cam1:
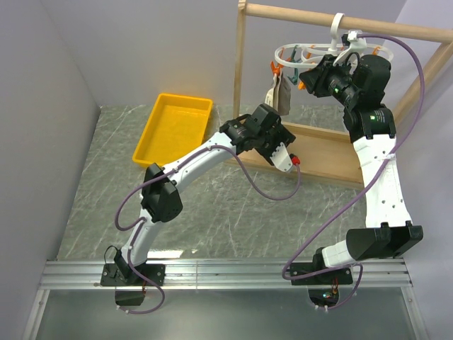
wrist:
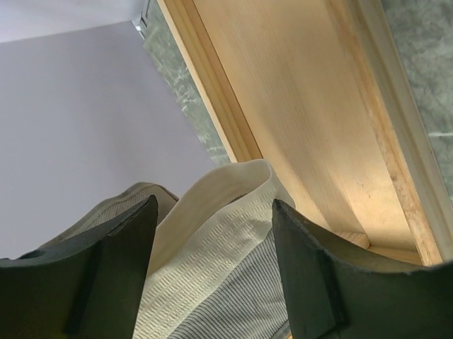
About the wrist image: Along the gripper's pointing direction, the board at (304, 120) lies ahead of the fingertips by 181 millimeters.
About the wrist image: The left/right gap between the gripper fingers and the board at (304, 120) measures 99 millimeters to the right.
